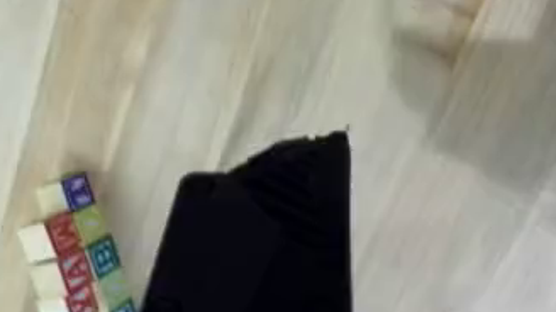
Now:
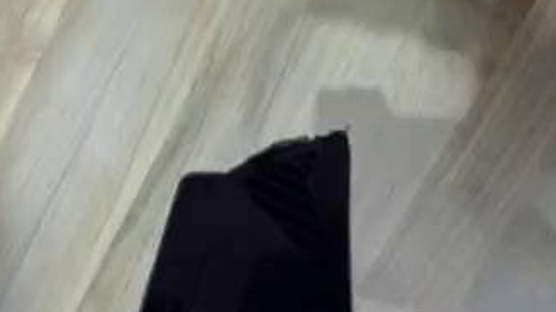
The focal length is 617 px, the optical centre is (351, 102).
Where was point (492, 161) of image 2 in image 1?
[461, 128]
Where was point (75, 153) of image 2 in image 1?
[170, 145]
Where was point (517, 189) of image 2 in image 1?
[482, 146]
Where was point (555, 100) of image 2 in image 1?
[502, 80]
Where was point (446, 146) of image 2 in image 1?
[428, 120]
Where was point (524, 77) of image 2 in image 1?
[478, 65]
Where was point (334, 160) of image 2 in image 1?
on the gripper
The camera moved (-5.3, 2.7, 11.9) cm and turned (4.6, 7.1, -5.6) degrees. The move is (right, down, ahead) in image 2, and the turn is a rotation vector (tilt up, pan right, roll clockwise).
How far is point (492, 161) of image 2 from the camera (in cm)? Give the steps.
Match in image 1: (461, 128)
Lens distortion: small
With the camera's turn undone = (461, 128) rotated by (-4.6, -7.1, 5.6) degrees = (379, 184)
Shift in x = 379 - 492 = -113 px
Pixels from centre = 379 - 351 = 28 px
Depth = (focal length · move right - pixels from centre · move ahead) / shift = (617 · (-5.3) - 28 · 11.9) / (-113) = (-3270.1 - 333.2) / (-113) = -3603.3 / (-113) = 31.9 cm
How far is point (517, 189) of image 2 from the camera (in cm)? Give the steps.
Match in image 1: (482, 146)
Lens distortion: small
With the camera's turn undone = (482, 146) rotated by (-4.6, -7.1, 5.6) degrees = (397, 204)
Shift in x = 397 - 517 = -120 px
Pixels from centre = 397 - 351 = 46 px
Depth = (focal length · move right - pixels from centre · move ahead) / shift = (617 · (-5.3) - 46 · 11.9) / (-120) = (-3270.1 - 547.4) / (-120) = -3817.5 / (-120) = 31.8 cm
